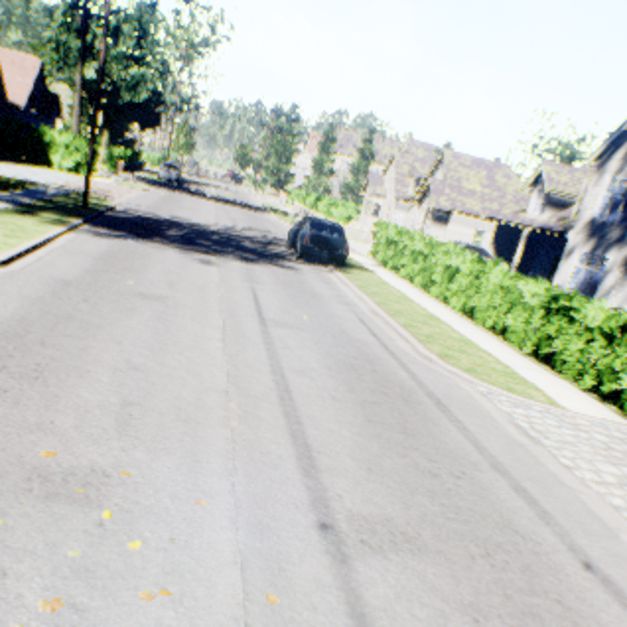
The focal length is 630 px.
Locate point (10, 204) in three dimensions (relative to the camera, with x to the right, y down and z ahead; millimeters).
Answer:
(-9747, -3408, 20326)

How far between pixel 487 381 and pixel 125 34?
5720 centimetres

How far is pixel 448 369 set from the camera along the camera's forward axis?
12.9m

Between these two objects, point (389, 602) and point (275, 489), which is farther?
point (275, 489)

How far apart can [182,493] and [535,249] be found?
133 feet

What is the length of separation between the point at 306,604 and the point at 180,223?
976 inches

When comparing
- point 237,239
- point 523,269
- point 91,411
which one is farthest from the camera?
point 523,269

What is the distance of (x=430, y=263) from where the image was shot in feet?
79.3

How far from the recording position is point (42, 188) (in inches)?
1075

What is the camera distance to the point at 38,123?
6668cm

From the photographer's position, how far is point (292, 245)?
26816mm

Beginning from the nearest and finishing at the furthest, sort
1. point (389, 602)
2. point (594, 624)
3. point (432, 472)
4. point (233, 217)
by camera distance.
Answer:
point (389, 602) → point (594, 624) → point (432, 472) → point (233, 217)

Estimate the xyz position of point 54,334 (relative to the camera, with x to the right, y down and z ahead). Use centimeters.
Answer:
(-376, 32, 892)

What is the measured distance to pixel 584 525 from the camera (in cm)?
701

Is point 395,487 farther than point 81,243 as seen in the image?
No

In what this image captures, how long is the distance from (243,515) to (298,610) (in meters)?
1.26

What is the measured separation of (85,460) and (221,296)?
9.16 meters

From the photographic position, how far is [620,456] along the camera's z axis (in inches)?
386

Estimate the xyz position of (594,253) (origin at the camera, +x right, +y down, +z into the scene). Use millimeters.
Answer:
(13350, -2619, 32103)

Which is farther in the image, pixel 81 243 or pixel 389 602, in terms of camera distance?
pixel 81 243

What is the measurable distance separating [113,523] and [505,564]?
356cm

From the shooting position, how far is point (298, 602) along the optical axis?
4352 millimetres

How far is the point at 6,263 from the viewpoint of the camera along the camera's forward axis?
41.2ft
